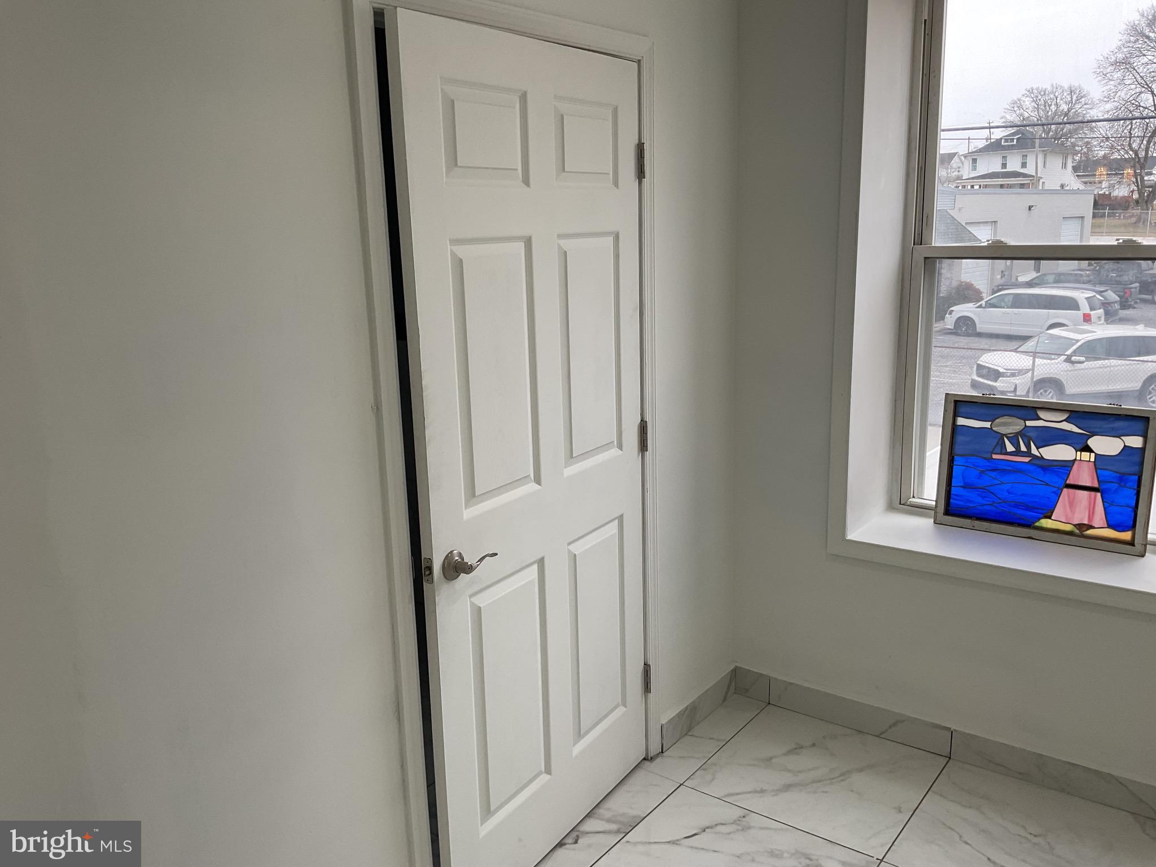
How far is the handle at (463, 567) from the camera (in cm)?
211.3
